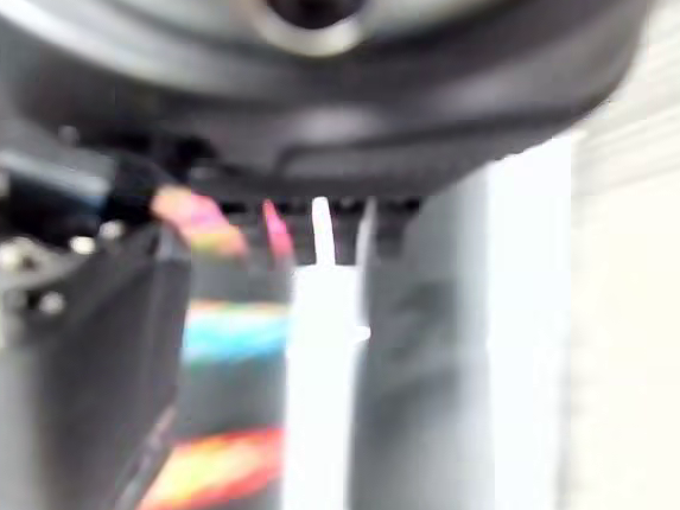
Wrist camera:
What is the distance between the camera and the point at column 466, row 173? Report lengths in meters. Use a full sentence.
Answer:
The distance from the camera to the point at column 466, row 173 is 0.066 m.
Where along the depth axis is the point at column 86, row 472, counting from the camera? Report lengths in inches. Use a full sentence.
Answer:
The point at column 86, row 472 is at a depth of 4.9 in.
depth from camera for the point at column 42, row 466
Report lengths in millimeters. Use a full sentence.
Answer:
The point at column 42, row 466 lies at roughly 109 mm from the camera.
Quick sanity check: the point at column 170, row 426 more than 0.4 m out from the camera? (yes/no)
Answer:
no
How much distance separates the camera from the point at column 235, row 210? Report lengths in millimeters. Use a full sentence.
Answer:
Looking through the camera, the point at column 235, row 210 is about 96 mm away.
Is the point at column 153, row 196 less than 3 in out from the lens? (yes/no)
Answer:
no
